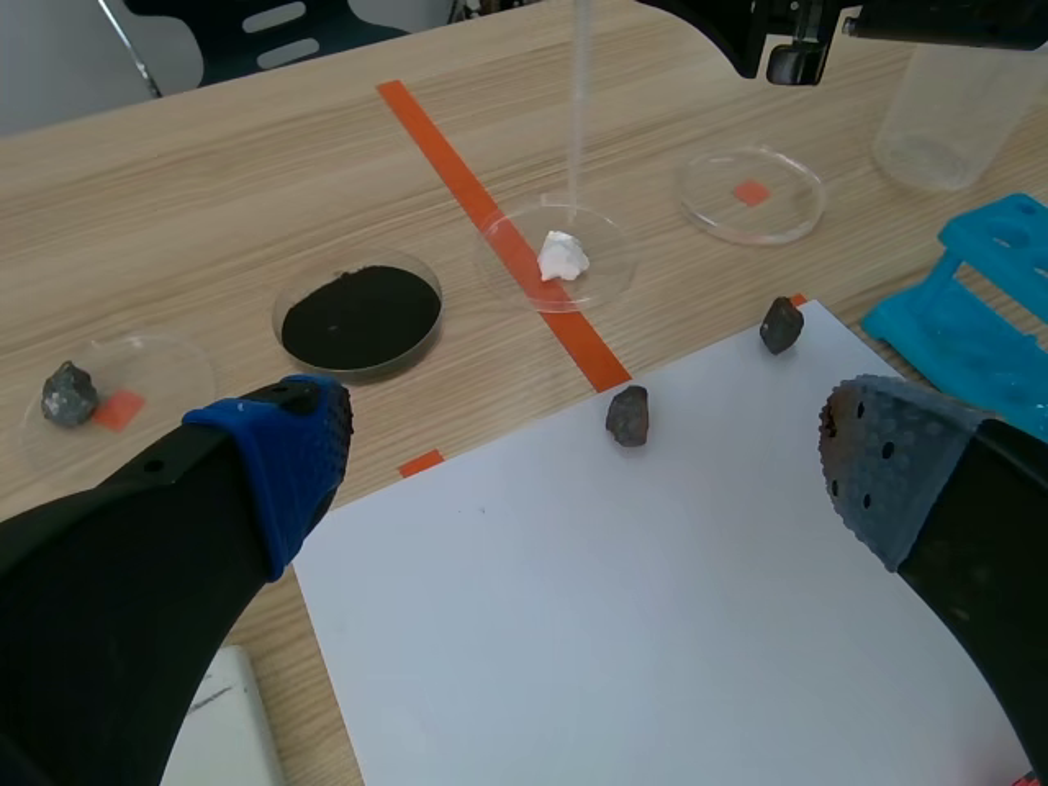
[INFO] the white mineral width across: 28 mm.
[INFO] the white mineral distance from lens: 356 mm.
